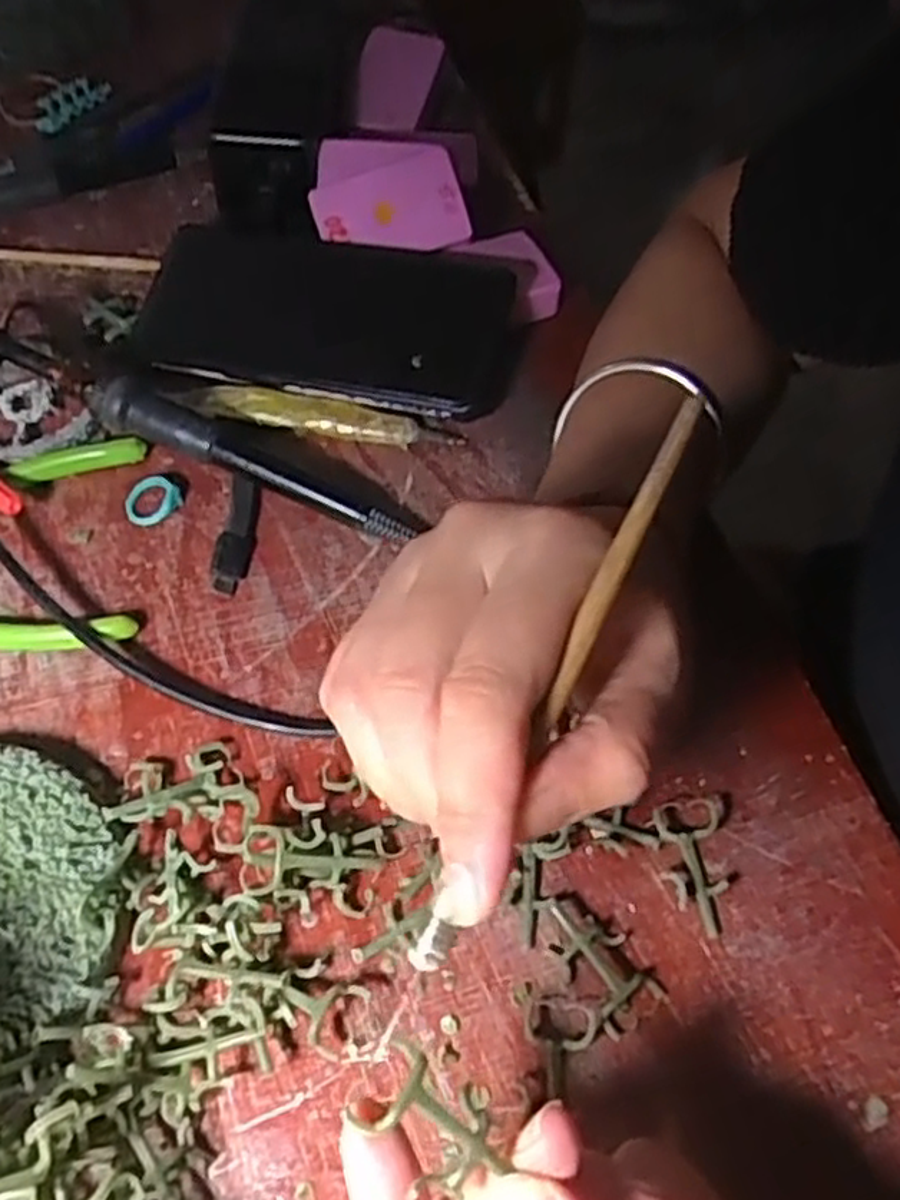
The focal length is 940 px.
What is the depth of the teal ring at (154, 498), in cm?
38.3
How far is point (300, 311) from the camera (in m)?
0.424
